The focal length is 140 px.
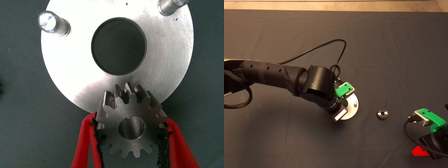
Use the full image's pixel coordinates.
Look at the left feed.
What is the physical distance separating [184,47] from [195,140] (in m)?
0.11

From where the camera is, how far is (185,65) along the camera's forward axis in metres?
0.13

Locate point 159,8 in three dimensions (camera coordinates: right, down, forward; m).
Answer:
(0.037, -0.064, 0.111)

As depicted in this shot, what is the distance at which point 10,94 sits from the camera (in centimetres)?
13.1

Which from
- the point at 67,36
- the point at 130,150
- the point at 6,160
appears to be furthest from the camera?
the point at 6,160

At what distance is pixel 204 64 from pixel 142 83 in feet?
0.22

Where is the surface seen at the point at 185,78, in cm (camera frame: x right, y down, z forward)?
(7.3, -0.7, 13.8)

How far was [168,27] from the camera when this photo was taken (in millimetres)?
118

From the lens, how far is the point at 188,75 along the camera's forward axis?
0.14 metres

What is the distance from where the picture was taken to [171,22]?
0.383 feet

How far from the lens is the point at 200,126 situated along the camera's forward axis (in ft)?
0.51

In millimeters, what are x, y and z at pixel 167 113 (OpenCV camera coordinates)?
(57, 30, 148)

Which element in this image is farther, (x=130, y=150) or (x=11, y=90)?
(x=11, y=90)

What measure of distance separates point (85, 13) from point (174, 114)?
0.13m

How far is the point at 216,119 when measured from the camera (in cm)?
15.4

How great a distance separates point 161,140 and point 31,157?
0.490 ft

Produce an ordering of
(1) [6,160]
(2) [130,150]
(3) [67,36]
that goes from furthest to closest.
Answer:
(1) [6,160]
(3) [67,36]
(2) [130,150]

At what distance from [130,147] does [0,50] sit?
137 mm

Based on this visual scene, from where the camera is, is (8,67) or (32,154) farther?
(32,154)

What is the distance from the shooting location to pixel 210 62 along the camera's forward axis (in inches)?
5.35

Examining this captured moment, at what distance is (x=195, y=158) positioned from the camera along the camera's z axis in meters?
0.17

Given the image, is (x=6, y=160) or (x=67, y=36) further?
(x=6, y=160)

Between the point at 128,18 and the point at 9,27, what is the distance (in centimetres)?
10.3
